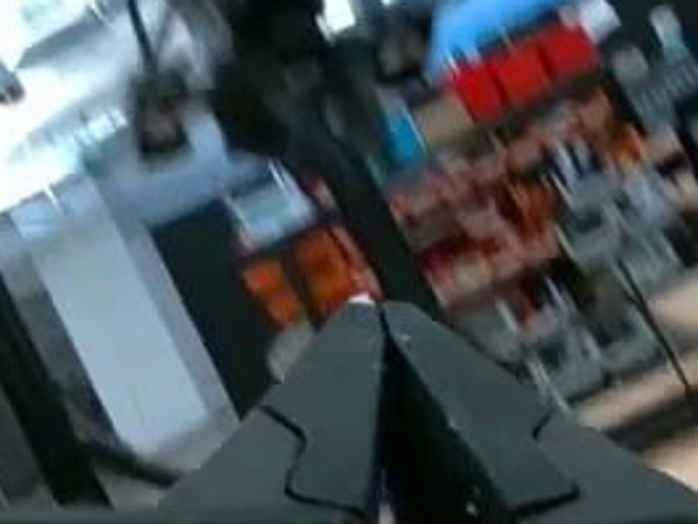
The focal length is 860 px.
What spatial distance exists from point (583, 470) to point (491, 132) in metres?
2.409

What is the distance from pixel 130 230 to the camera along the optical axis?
4.472m

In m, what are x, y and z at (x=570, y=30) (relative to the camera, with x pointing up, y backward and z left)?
(0.649, -2.375, -0.614)

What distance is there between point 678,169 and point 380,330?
8.563 feet

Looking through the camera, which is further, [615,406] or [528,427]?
[615,406]

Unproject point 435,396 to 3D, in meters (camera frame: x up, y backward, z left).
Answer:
(-0.012, -0.078, -0.008)

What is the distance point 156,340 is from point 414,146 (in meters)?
2.498

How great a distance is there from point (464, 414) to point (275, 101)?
0.365 metres

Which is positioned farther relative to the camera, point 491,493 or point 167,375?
point 167,375

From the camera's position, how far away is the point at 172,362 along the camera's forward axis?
14.724 feet

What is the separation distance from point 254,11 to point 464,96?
6.673ft

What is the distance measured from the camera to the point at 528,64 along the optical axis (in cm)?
238.6

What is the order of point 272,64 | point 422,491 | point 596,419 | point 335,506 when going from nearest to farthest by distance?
point 335,506 < point 422,491 < point 272,64 < point 596,419

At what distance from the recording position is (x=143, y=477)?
2.619 feet

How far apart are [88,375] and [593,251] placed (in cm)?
305.6

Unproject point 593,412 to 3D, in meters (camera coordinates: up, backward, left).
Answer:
(-0.151, -0.900, -0.247)

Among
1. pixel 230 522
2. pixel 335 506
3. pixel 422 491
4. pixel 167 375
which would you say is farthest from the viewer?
pixel 167 375

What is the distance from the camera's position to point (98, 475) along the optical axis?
0.838 m

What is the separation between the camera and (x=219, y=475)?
2.56 inches

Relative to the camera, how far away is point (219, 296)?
4.490 m

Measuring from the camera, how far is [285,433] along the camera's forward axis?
71mm

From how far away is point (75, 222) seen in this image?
178.30 inches

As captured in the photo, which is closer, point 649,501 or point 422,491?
point 649,501
